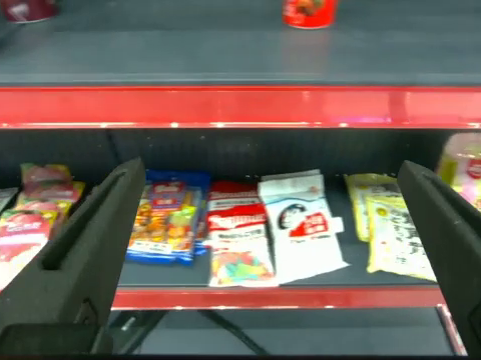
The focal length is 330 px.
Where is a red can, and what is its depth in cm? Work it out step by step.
Location: (308, 14)
Edge pixels: (283, 14), (335, 14)
Size in the image = 335 - 283 = 52 px
Physical size ≈ 6.8 cm
Depth = focal length * physical size / size in the image = 330 * 6.8 / 52 = 43.2 cm
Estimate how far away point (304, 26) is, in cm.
43.2
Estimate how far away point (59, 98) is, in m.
0.323
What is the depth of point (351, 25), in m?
0.438
